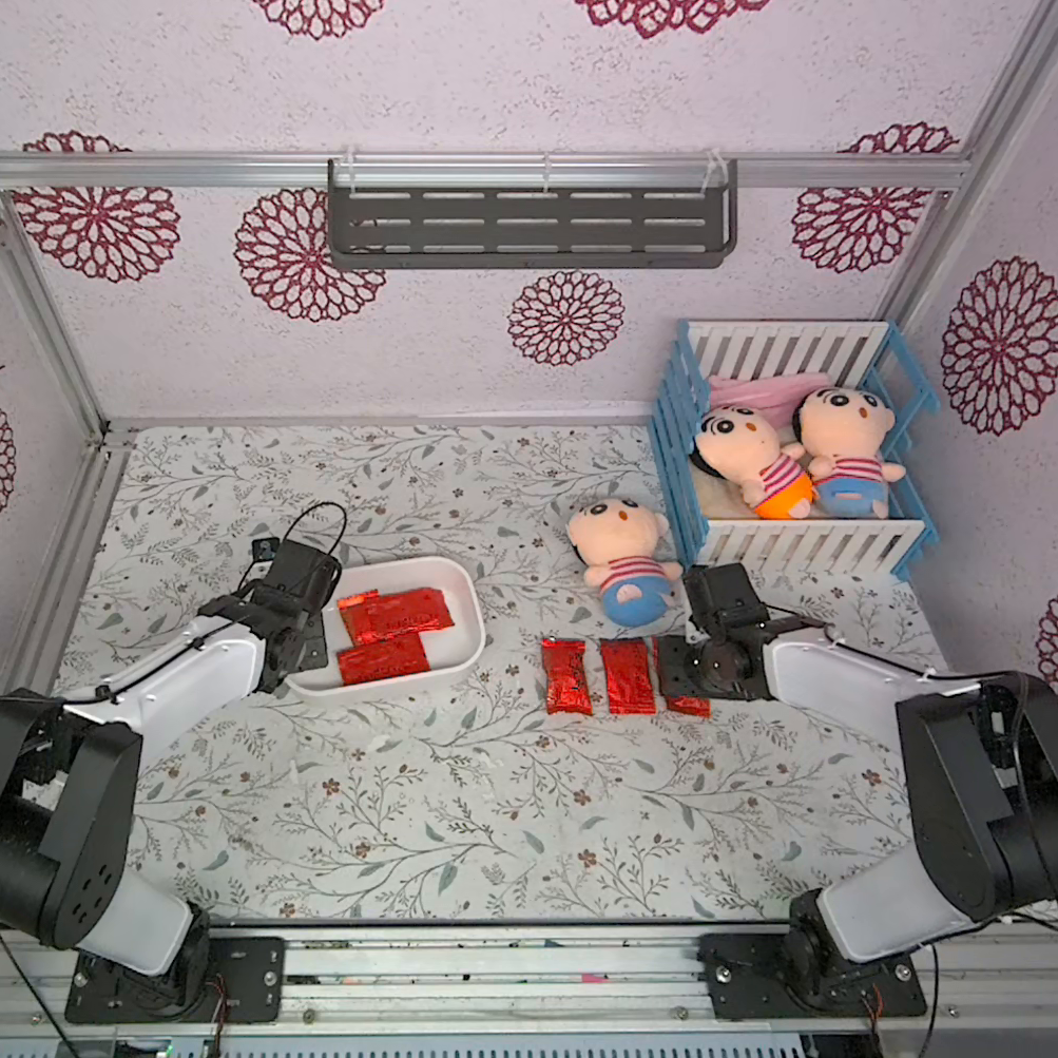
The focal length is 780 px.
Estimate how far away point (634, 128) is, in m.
0.935
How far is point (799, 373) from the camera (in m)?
1.130
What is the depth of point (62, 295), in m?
1.098
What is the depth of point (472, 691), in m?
0.949
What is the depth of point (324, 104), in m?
0.912
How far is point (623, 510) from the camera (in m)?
1.013
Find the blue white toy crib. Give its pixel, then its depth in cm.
(861, 351), 110.4 cm
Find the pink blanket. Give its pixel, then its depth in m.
(776, 399), 1.117 m
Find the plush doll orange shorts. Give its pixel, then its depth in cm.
(743, 447), 103.0 cm
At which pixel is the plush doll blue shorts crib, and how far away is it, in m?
(843, 430), 1.020 m
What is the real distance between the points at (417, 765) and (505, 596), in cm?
25.3
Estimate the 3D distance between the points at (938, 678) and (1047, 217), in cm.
64.8
